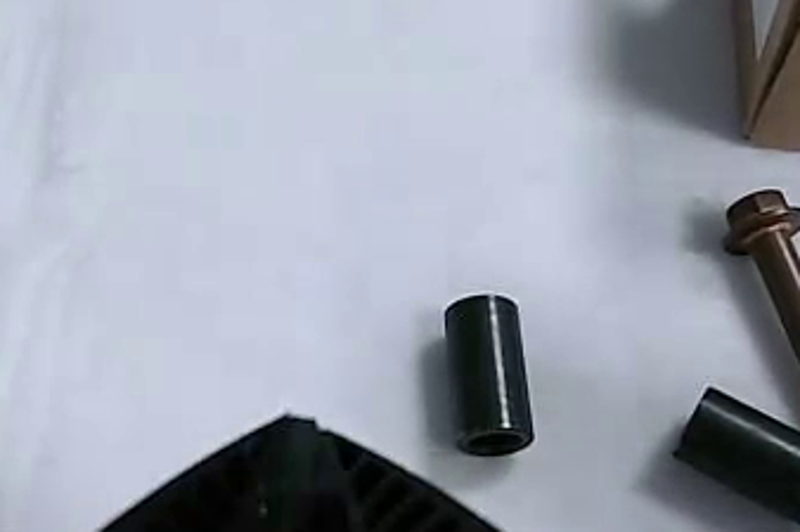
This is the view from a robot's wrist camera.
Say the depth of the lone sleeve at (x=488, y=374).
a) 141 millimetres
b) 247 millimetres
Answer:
b)
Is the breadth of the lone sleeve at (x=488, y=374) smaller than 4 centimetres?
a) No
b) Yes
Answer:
b)
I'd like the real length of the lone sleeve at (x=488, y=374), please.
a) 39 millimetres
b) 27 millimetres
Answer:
a)
